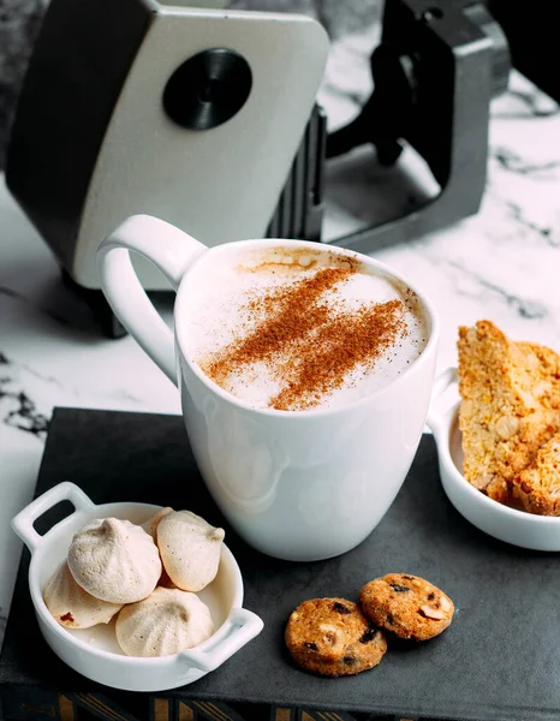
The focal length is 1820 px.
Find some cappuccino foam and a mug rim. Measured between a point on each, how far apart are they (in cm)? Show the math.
Cappuccino foam: pixel (303, 327), depth ≈ 66.5 cm
Mug rim: pixel (310, 245), depth ≈ 69.0 cm
Difference across the image ≈ 3.2 cm
Depth difference = 69.0 - 66.5 = 2.5 cm
Straight-line distance = √(difference across the image² + depth difference²) = √(3.2² + 2.5²) = 4.1 cm
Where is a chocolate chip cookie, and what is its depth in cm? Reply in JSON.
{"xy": [333, 638], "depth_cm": 64.6}
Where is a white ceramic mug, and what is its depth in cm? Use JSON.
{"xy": [269, 446], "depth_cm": 63.6}
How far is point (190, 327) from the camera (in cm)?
66.2
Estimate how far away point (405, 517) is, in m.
0.714
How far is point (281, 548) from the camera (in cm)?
68.5
